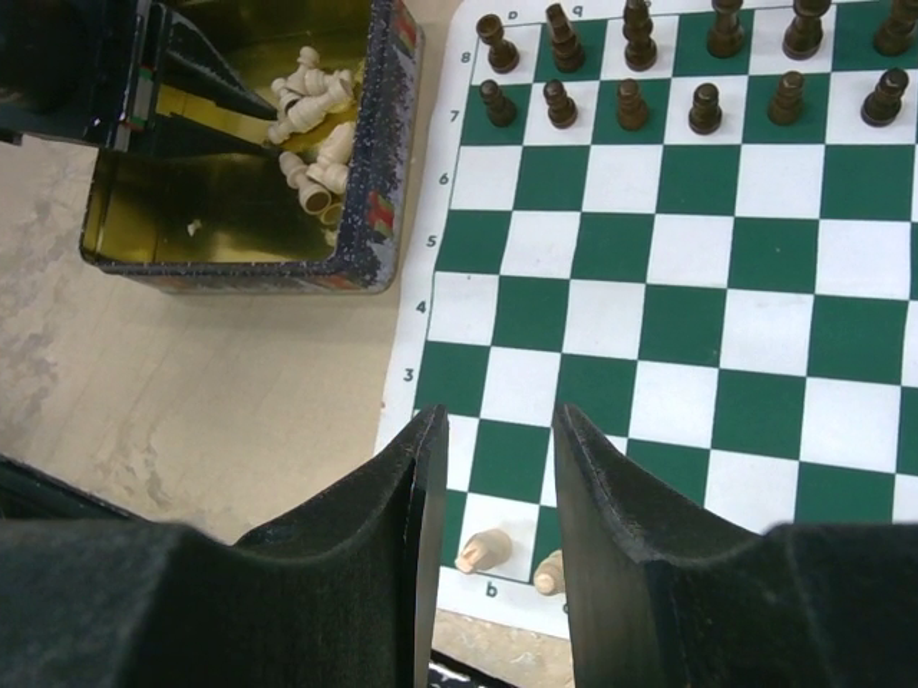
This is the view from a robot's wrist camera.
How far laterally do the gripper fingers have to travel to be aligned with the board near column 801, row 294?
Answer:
13.4 cm to the right
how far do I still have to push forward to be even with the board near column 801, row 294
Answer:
11.3 cm
